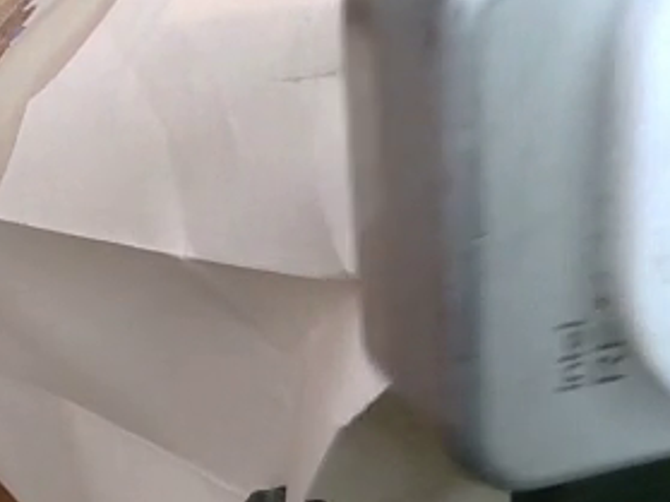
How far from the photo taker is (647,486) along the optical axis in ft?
0.244

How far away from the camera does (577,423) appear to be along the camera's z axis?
0.066 metres

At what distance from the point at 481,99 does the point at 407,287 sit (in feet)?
0.065

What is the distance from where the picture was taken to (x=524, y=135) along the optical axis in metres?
0.061

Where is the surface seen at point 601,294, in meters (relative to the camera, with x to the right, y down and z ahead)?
(0.018, 0.003, 0.063)

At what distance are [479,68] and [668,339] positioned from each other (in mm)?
22

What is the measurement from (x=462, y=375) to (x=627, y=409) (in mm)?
12

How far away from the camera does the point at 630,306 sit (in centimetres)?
6.2

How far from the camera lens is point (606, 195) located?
6.1 centimetres

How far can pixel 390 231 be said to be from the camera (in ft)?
0.252

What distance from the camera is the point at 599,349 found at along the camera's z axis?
6.5 centimetres

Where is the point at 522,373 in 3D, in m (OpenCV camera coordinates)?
(0.013, 0.009, 0.065)

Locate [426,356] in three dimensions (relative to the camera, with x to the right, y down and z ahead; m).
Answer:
(0.007, 0.008, 0.073)

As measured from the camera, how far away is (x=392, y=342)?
0.081 metres

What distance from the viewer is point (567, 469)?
67mm
